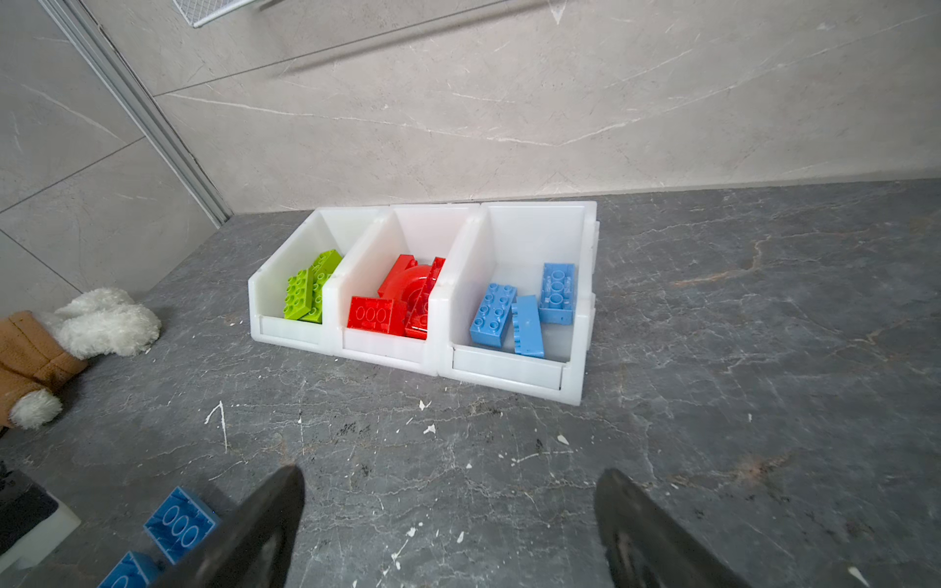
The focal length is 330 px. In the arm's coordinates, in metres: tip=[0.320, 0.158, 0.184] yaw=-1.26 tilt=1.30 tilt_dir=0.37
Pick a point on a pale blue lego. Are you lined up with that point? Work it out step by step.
Pale blue lego: at (491, 319)
Going straight down, the gripper lands at: (506, 587)
Error right in the picture ≈ 0.014 m (measured parallel to the ground, though from here the point appears left of the landing spot)
Error up in the picture ≈ 0.187 m
Picture right, in the arm's axes = (cos(yaw), sin(yaw)) = (cos(-1.26), sin(-1.26)) = (0.306, -0.952)
Picture up, in the arm's axes = (-sin(yaw), cos(yaw)) = (0.952, 0.306)
Move = error right × picture right + error up × picture up = 0.014 × (0.306, -0.952) + 0.187 × (0.952, 0.306) = (0.182, 0.044) m
Goal = tip + move = (0.320, 0.158) + (0.182, 0.044) = (0.502, 0.202) m
Length of the move = √(0.182² + 0.044²) = 0.187 m
Lined up (within 0.02 m)? 0.187 ≥ 0.02, so no
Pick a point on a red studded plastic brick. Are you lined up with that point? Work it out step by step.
Red studded plastic brick: at (377, 315)
Going straight down, the gripper lands at: (506, 587)
Error right in the picture ≈ -0.098 m
Error up in the picture ≈ 0.195 m
Picture right, in the arm's axes = (cos(yaw), sin(yaw)) = (cos(-1.26), sin(-1.26)) = (0.306, -0.952)
Picture up, in the arm's axes = (-sin(yaw), cos(yaw)) = (0.952, 0.306)
Move = error right × picture right + error up × picture up = -0.098 × (0.306, -0.952) + 0.195 × (0.952, 0.306) = (0.156, 0.153) m
Goal = tip + move = (0.320, 0.158) + (0.156, 0.153) = (0.476, 0.311) m
Length of the move = √(0.156² + 0.153²) = 0.219 m
Lined up (within 0.02 m)? 0.219 ≥ 0.02, so no
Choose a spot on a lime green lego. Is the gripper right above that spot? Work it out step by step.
Lime green lego: at (305, 284)
Going straight down, the gripper lands at: (506, 587)
Error right in the picture ≈ -0.199 m
Error up in the picture ≈ 0.263 m
Picture right, in the arm's axes = (cos(yaw), sin(yaw)) = (cos(-1.26), sin(-1.26)) = (0.306, -0.952)
Picture up, in the arm's axes = (-sin(yaw), cos(yaw)) = (0.952, 0.306)
Move = error right × picture right + error up × picture up = -0.199 × (0.306, -0.952) + 0.263 × (0.952, 0.306) = (0.189, 0.270) m
Goal = tip + move = (0.320, 0.158) + (0.189, 0.270) = (0.509, 0.428) m
Length of the move = √(0.189² + 0.270²) = 0.330 m
Lined up (within 0.02 m)? 0.330 ≥ 0.02, so no
